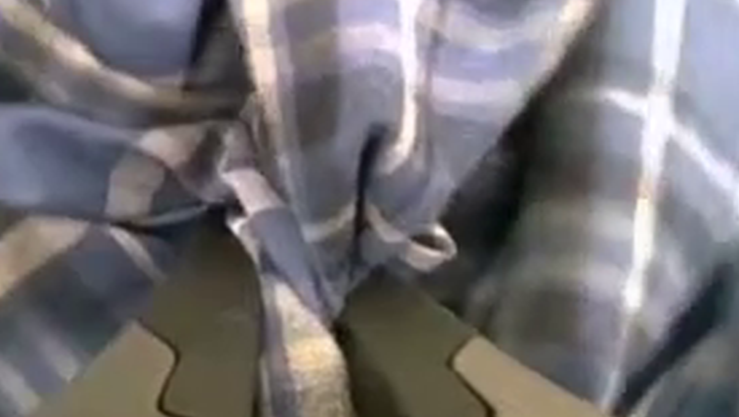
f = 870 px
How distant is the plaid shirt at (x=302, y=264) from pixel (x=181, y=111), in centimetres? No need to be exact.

About 3 cm.

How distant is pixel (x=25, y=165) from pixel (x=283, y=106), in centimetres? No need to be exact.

About 3 cm.

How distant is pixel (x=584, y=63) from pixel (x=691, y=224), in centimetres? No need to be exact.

About 2 cm.

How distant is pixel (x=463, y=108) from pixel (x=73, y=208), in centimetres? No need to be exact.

About 5 cm.

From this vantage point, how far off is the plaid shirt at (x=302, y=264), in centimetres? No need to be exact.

About 9 cm.

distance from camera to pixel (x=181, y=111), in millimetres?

About 105 mm.

